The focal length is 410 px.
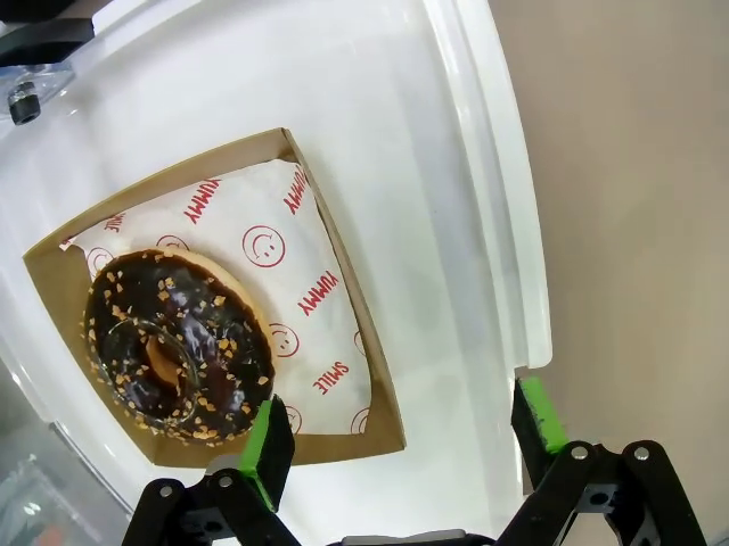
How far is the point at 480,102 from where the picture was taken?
0.11 meters

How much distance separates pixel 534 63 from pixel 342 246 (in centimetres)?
9.8

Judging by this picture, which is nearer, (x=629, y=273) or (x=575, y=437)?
(x=629, y=273)

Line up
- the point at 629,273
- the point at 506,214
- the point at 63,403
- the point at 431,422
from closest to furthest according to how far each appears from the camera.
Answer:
the point at 506,214
the point at 629,273
the point at 431,422
the point at 63,403

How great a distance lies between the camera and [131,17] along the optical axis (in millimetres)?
107

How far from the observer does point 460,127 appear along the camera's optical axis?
0.12 metres

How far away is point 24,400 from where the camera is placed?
202mm

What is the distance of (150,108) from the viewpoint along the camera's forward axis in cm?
13.0

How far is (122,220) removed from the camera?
0.15 metres

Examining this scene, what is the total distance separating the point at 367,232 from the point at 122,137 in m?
0.10

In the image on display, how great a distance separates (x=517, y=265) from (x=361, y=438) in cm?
9.9

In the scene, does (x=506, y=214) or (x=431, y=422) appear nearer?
(x=506, y=214)

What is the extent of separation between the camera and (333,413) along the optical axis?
18.7cm

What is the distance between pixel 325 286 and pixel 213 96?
0.08m

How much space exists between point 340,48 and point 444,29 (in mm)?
34

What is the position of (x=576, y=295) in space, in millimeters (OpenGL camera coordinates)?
(91, -8, -162)

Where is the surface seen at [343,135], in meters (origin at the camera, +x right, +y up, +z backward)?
(-0.007, 0.048, -0.133)

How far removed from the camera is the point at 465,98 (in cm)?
11.5

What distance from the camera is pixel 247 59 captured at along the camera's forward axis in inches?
4.75

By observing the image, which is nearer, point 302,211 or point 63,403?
point 302,211

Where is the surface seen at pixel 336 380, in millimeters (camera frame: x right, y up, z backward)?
(-12, -46, -180)

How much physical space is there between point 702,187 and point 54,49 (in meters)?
0.26

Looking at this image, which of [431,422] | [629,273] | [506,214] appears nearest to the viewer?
[506,214]
